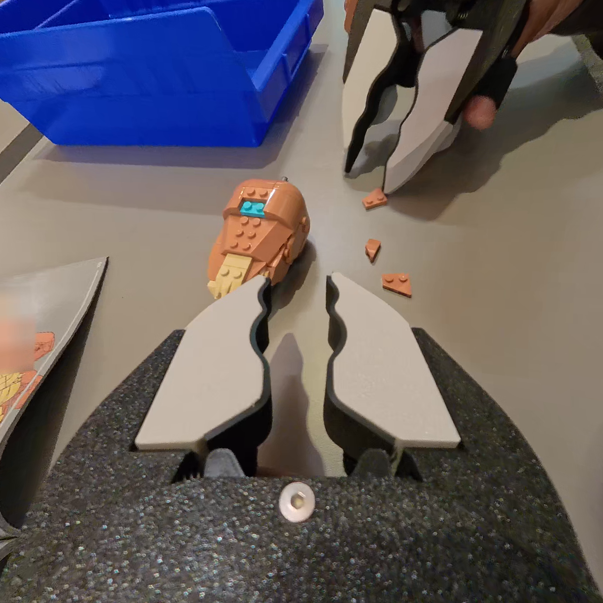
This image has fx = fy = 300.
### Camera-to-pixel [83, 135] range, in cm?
Around 31.6 centimetres.

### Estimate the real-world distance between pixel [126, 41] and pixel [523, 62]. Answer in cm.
About 33.1 centimetres apart.

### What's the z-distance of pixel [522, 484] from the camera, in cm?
About 5.6 centimetres.

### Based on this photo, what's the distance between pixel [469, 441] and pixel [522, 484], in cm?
They're about 1.0 centimetres apart.

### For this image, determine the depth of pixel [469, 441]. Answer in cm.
Close to 6.3 centimetres.

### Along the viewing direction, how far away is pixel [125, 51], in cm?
Its depth is about 21.7 centimetres.

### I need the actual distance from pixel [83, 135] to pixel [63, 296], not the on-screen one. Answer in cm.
It's about 20.7 centimetres.

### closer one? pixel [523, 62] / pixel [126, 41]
Looks like pixel [126, 41].

